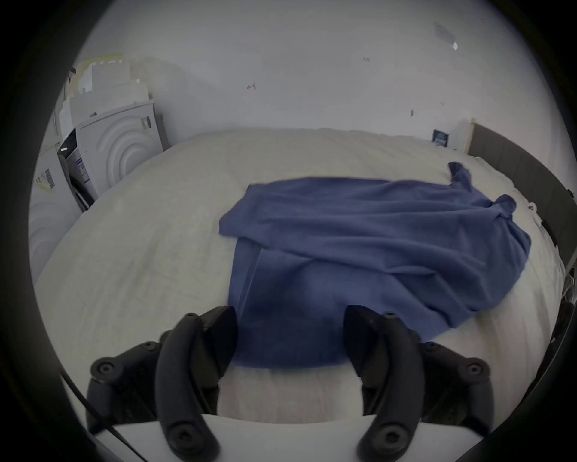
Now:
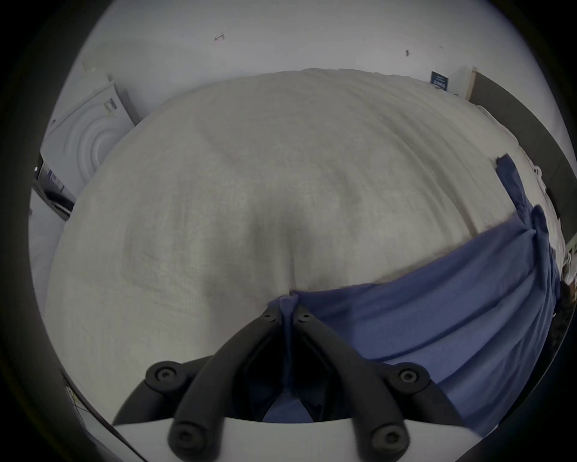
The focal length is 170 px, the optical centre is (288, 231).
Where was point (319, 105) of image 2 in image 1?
[327, 163]
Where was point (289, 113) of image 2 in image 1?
[302, 168]
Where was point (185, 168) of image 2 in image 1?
[214, 197]
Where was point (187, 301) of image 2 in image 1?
[201, 291]
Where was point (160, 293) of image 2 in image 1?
[178, 283]
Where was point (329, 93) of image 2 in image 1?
[337, 154]
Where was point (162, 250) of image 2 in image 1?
[186, 251]
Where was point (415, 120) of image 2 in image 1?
[407, 177]
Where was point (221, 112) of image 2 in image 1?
[246, 158]
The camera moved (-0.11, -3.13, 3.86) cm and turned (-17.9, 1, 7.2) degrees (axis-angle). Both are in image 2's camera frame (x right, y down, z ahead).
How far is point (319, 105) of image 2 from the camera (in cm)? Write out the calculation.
In image 1: (327, 163)
Lens distortion: too large to triangulate
Depth by eye ≈ 23.1 cm
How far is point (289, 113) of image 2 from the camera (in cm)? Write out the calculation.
In image 1: (302, 168)
Lens distortion: too large to triangulate
Depth by eye ≈ 21.7 cm
